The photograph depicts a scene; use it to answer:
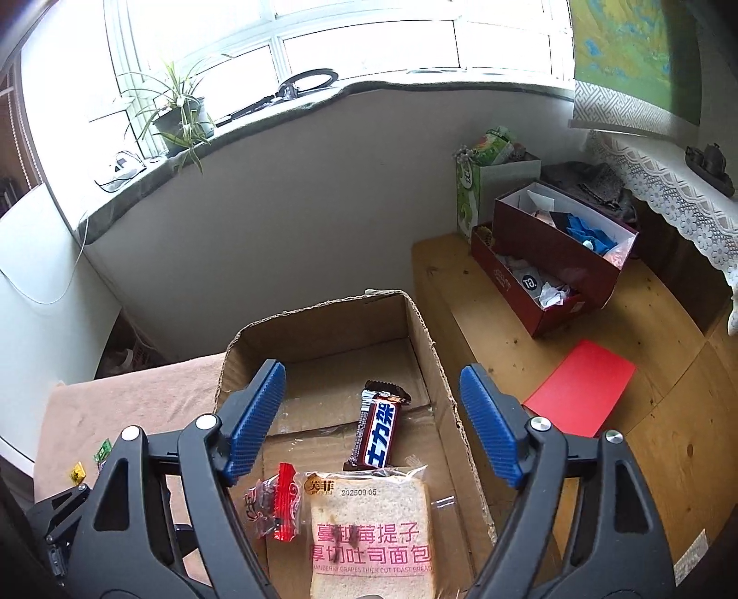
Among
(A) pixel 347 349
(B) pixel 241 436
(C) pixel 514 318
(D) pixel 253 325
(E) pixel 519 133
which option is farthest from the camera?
(E) pixel 519 133

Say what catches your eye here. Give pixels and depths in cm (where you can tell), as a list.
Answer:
- red card (581,392): 37.4 cm
- green bag (480,184): 58.6 cm
- wooden bench (577,323): 49.9 cm
- small red-wrapped snack (272,505): 13.6 cm
- shallow cardboard box (443,369)

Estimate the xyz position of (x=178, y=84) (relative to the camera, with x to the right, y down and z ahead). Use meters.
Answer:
(-0.459, -0.497, 0.421)

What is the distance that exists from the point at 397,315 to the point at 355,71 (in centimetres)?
132.5

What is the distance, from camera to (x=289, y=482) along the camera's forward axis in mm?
149

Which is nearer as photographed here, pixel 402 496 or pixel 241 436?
pixel 241 436

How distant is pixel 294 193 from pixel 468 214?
0.442 meters

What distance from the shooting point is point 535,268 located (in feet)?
1.796

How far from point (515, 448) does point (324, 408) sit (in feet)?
0.654

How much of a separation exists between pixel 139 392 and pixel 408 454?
36.0 centimetres

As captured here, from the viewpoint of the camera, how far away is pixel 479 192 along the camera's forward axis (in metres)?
0.604

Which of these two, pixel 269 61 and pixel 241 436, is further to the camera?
pixel 269 61

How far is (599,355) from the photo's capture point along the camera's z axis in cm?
40.9

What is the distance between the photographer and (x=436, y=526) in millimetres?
144

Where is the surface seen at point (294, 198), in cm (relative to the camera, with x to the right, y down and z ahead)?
(-17.7, -22.0, 62.9)

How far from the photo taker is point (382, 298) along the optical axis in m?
0.240

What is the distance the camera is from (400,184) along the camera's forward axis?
2.194ft

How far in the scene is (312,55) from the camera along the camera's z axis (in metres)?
0.947
